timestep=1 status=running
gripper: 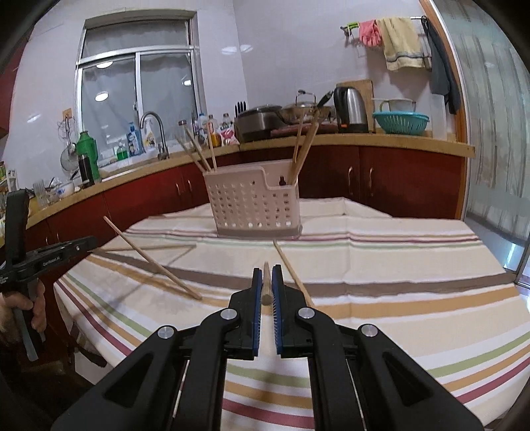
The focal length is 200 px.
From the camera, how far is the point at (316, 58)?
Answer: About 103.9cm.
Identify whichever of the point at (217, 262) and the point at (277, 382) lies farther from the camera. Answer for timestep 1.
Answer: The point at (217, 262) is further away.
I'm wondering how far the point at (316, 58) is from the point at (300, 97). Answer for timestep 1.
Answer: My estimate is 54.7cm.
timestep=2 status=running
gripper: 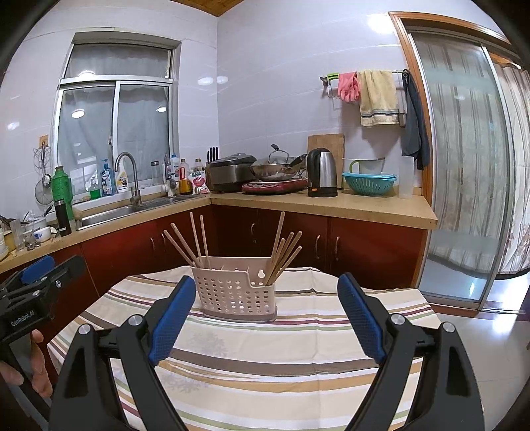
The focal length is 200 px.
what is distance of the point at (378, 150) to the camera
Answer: It's 102.1cm away.
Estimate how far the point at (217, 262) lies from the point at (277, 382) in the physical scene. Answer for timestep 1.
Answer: Around 24.2cm, point to point.
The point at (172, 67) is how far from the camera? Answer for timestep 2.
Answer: About 134.4cm.
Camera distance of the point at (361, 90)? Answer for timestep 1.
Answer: Looks like 91.4cm.
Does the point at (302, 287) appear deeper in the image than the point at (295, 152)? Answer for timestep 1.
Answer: no
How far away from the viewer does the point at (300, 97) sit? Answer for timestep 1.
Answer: Roughly 89.4cm.
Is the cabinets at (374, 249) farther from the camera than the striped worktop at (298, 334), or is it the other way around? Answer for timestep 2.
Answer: It's the cabinets.
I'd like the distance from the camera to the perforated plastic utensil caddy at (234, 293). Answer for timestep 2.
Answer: Estimated at 41.9cm.
